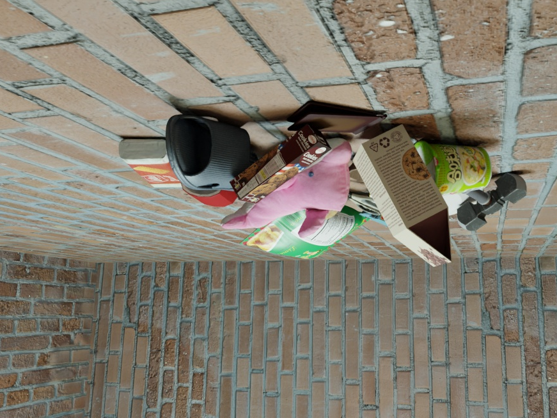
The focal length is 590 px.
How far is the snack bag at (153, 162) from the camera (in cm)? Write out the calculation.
Edge pixels: (120, 141), (180, 186)
True size ≈ 13.3 cm
Size in the image = sqrt((180 - 120)^2 + (186 - 141)^2) = 75 px
Depth = focal length * true size / size in the image = 590 * 13.3 / 75 = 104.6 cm
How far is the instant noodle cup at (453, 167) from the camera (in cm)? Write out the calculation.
Edge pixels: (417, 150), (490, 158)
True size ≈ 11.9 cm
Size in the image = sqrt((490 - 417)^2 + (158 - 150)^2) = 73 px
Depth = focal length * true size / size in the image = 590 * 11.9 / 73 = 96.2 cm
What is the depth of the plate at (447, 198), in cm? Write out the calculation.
Edge pixels: (360, 206), (489, 197)
True size ≈ 26.3 cm
Size in the image = sqrt((489 - 360)^2 + (206 - 197)^2) = 129 px
Depth = focal length * true size / size in the image = 590 * 26.3 / 129 = 120.3 cm
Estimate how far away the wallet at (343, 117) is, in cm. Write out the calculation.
Edge pixels: (290, 115), (382, 120)
True size ≈ 13.0 cm
Size in the image = sqrt((382 - 290)^2 + (120 - 115)^2) = 92 px
Depth = focal length * true size / size in the image = 590 * 13.0 / 92 = 83.4 cm
